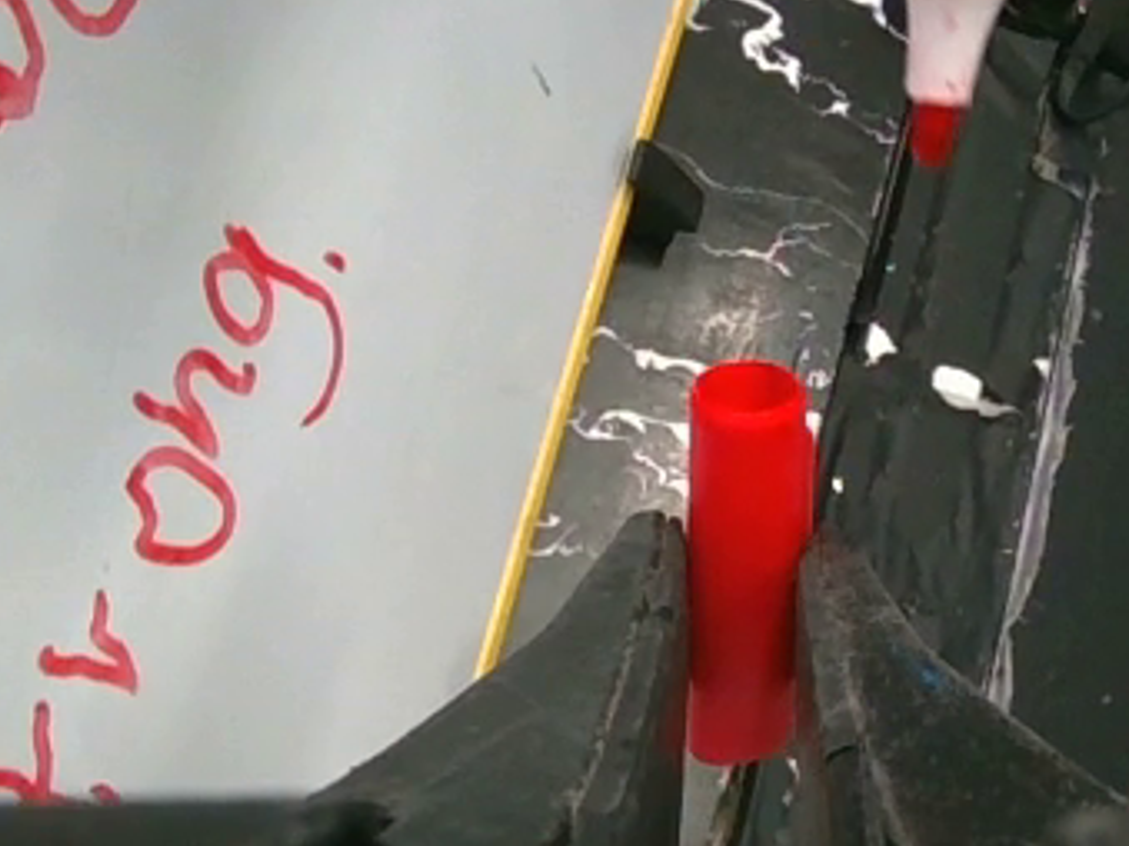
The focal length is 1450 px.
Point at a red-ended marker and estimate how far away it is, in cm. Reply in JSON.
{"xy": [751, 444], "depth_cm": 13.3}
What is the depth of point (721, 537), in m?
0.136
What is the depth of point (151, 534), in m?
0.247
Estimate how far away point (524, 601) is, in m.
0.384
